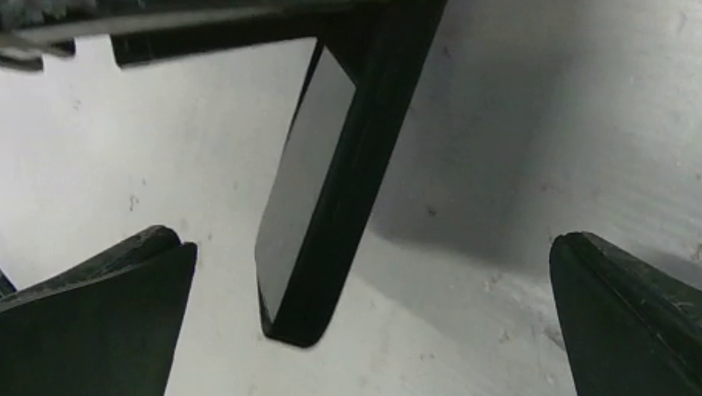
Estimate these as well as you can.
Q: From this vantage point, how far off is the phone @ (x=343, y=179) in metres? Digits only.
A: 0.136
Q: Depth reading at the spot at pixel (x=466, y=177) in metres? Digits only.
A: 0.202
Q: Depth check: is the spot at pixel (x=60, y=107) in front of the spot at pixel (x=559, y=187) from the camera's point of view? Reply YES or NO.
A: NO
